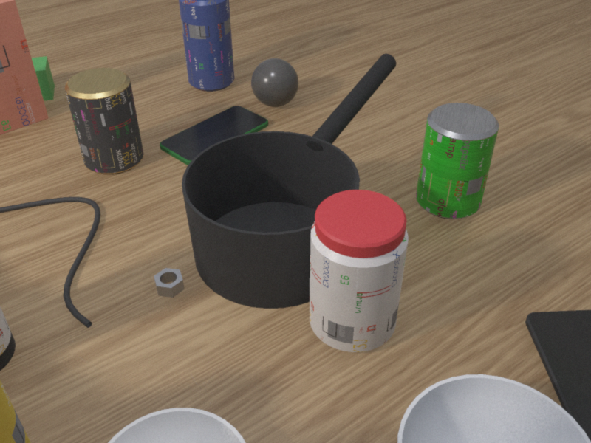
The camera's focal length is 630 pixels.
- What depth does the camera see the point at x=329, y=122 at (centimeters)? Round it. Digits only.
= 67
- Out of the can @ x=105, y=119 and the phone @ x=212, y=132, which one is the farther away?
= phone
- From this vantage point, how far off is the point at x=180, y=140 (centimeters)? Round it. Digits only.
= 82
- Would you say the point at x=134, y=164 or the point at x=493, y=400 is farther from the camera?
= point at x=134, y=164
- Which is closer to the camera if you compare the point at x=207, y=52 and the point at x=326, y=141?
= point at x=326, y=141
